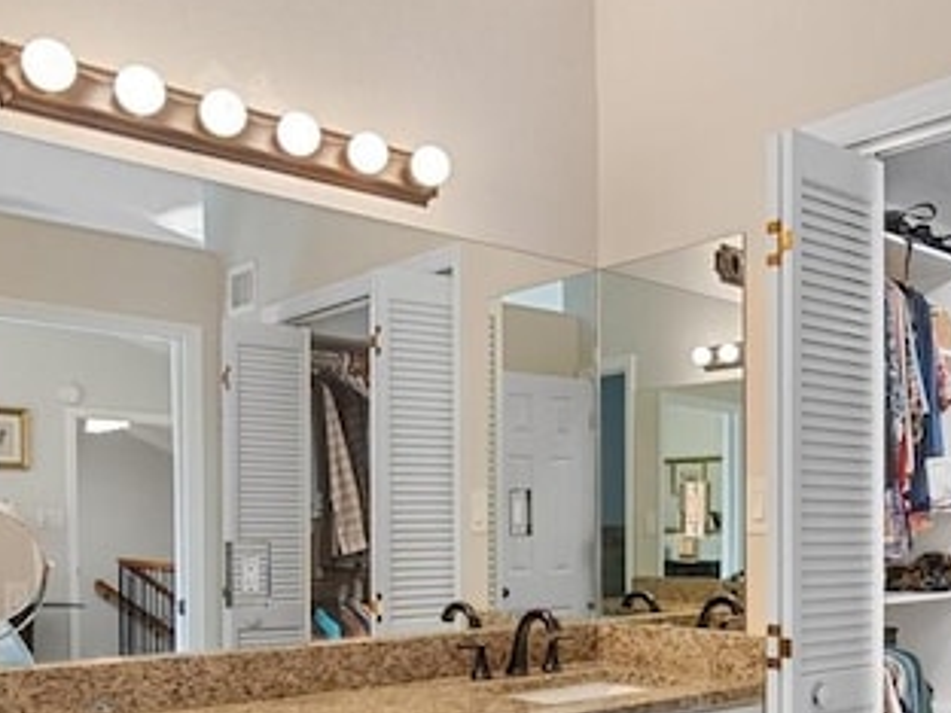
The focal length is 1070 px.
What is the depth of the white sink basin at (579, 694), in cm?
240.2
